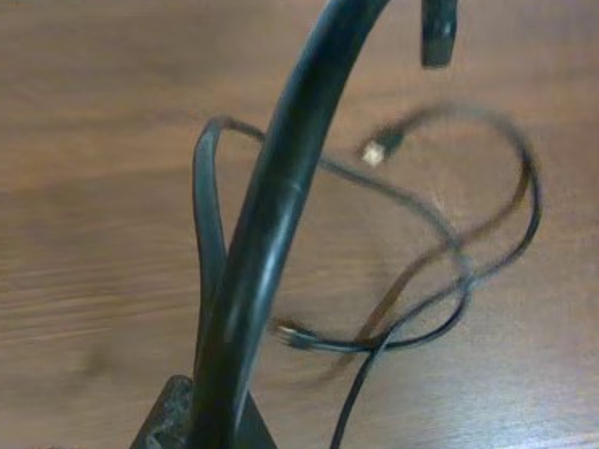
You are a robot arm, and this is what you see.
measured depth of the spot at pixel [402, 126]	42.8 centimeters
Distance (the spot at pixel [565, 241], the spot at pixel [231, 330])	44.4 centimeters
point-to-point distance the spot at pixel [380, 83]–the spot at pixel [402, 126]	3.9 centimeters
